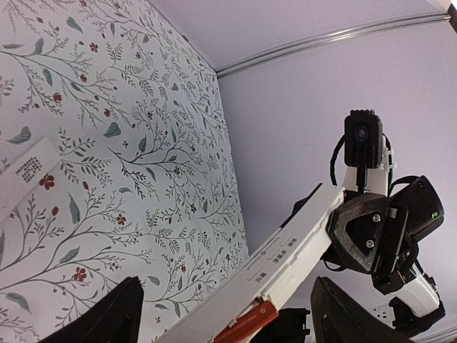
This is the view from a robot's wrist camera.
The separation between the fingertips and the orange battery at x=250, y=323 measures 0.02m.
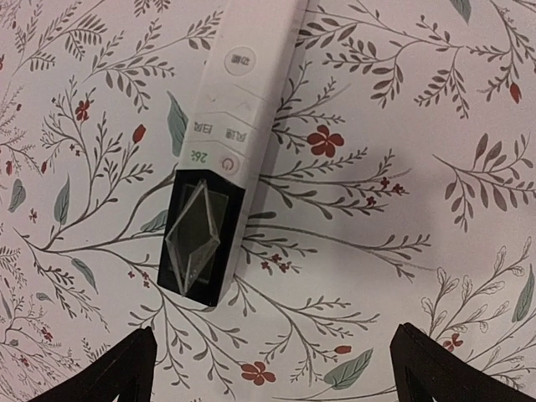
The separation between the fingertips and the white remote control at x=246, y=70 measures 0.10m.
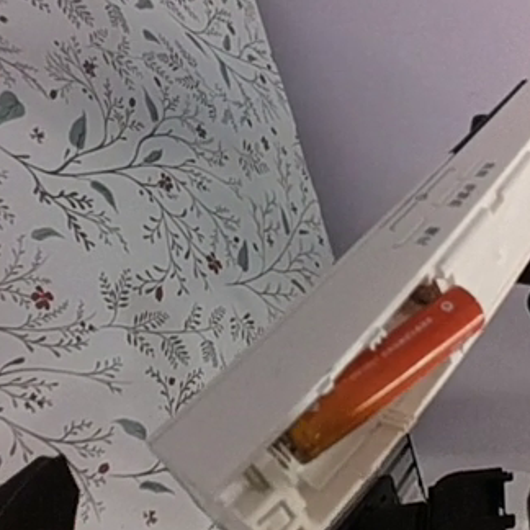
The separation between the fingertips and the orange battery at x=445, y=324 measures 0.04m.
